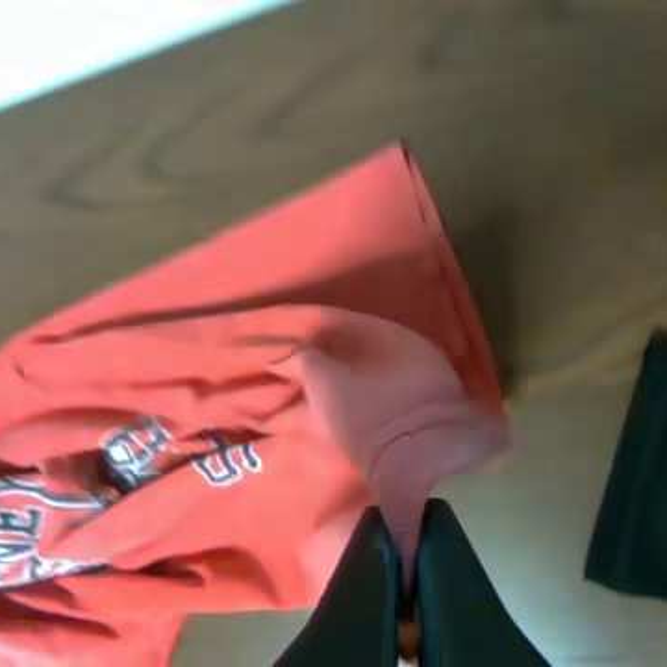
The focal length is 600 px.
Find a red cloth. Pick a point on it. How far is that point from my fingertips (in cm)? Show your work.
Where the fingertips would meet: at (402, 551), depth ≈ 9.5 cm
Red cloth: at (126, 491), depth ≈ 44.0 cm
Ahead = object depth - fingertip depth = 44.0 - 9.5 = 34.5 cm
Right of the fingertips ≈ -20.4 cm
Down from the fingertips ≈ 8.3 cm
Straight-line distance = sqrt(ahead^2 + right^2 + down^2) = sqrt(34.5^2 + (-20.4)^2 + 8.3^2) = 40.9 cm
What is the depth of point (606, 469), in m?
0.371
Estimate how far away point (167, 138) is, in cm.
49.1
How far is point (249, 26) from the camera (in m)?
0.486
